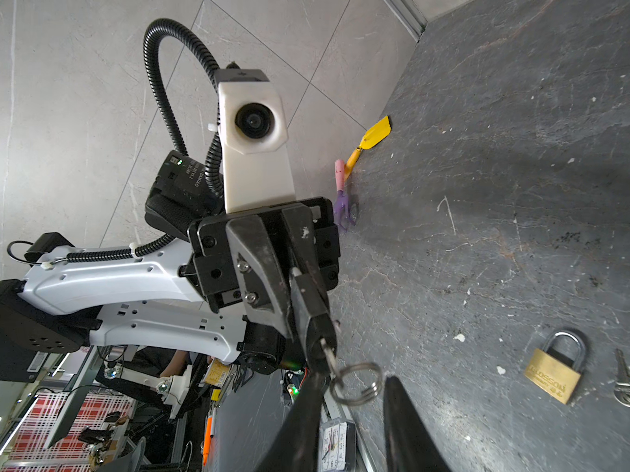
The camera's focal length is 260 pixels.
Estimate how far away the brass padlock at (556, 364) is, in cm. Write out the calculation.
Physical span ≈ 5.3 cm
Opposite edges: (544, 390), (573, 332)
Span in pixels = √((573 − 544)² + (390 − 332)²) = 65 px
Depth = focal length × physical span / span in pixels = 260 × 5.3 / 65 = 21.2 cm
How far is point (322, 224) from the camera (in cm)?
21.0
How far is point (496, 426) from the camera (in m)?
0.250
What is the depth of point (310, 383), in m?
0.086
